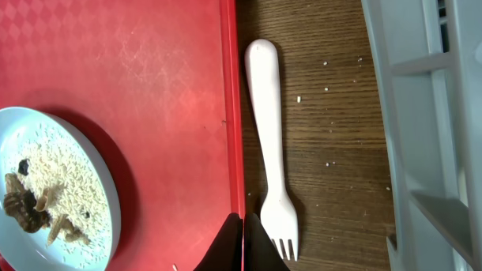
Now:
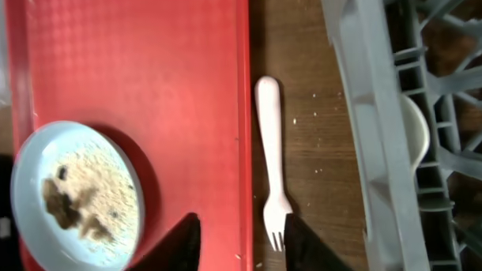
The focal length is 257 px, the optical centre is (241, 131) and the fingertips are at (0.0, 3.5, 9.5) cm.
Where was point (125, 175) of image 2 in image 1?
[94, 170]
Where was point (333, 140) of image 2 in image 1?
[351, 123]
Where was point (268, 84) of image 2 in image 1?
[262, 50]
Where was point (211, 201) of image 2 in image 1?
[197, 200]
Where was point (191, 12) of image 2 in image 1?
out of view
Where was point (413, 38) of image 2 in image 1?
out of view
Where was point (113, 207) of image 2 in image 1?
[85, 206]
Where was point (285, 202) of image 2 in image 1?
[287, 201]
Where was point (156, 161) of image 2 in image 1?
[130, 153]
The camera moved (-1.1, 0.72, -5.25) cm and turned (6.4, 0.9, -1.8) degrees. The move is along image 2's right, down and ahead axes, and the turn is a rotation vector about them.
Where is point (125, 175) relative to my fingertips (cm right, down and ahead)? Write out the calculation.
Match in image 1: (94, 170)
Lens distortion: small
Corrected for the turn = (94, 170) rotated by (-6.4, -0.9, 1.8) degrees = (83, 196)
Parallax in x = 83 - 125 = -42 px
Pixels from centre = 83 - 241 = -158 px
Depth = (focal length · move right - pixels from centre · move ahead) / parallax = (257 · (-1.1) - (-158) · (-5.25)) / (-42) = (-282.7 - 829.5) / (-42) = -1112.2 / (-42) = 26.5 cm
Right of the camera = (x - centre x) · depth / focal length = (125 - 241) · 26.5 / 257 = -12.0 cm
Down from the camera = (y - centre y) · depth / focal length = (175 - 131) · 26.5 / 257 = 4.5 cm
Offset = (right, down, depth) - fingertips = (-12.0, 4.5, 26.5) - (0.0, 3.5, 9.5) = (-12.0, 1.0, 17.0) cm
Between the fingers? no
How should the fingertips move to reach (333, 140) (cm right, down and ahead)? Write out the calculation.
Match in image 1: (351, 123)
Lens distortion: small
Corrected for the turn = (351, 123) rotated by (-6.4, -0.9, 1.8) degrees = (346, 155)
Parallax in y = 155 - 140 = 15 px
Pixels from centre = 155 - 131 = 24 px
Depth = (focal length · move down - pixels from centre · move ahead) / parallax = (257 · 0.72 - 24 · (-5.25)) / 15 = (185.04 - (-126)) / 15 = 311.04 / 15 = 20.7 cm
Right of the camera = (x - centre x) · depth / focal length = (333 - 241) · 20.7 / 257 = 7.4 cm
Down from the camera = (y - centre y) · depth / focal length = (140 - 131) · 20.7 / 257 = 0.7 cm
Offset = (right, down, depth) - fingertips = (7.4, 0.7, 20.7) - (0.0, 3.5, 9.5) = (7.4, -2.8, 11.2) cm
Between the fingers? no
